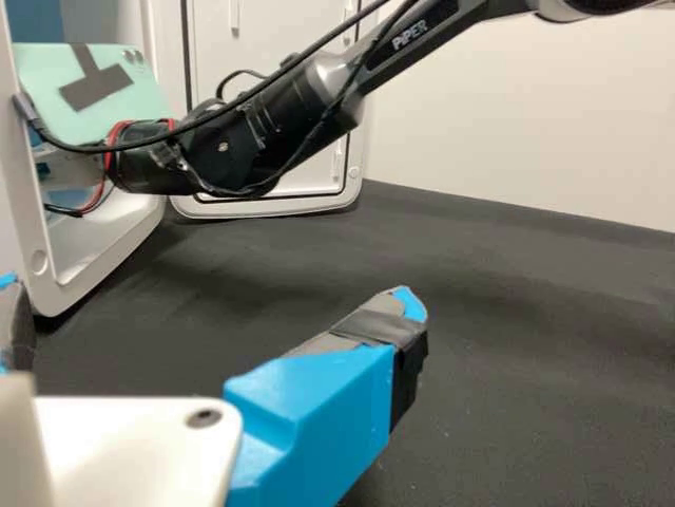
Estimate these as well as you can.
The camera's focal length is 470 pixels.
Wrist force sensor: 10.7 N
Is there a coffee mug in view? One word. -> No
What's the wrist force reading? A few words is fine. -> 10.7 N
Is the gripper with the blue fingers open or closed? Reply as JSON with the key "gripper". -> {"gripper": "open"}
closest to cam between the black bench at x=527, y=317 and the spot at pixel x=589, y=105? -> the black bench at x=527, y=317
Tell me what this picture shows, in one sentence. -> A black robot arm reaches toward a white cabinet with its door open and a mint-green panel at its opening, with another gripper's blue fingers in the foreground over a black surface.
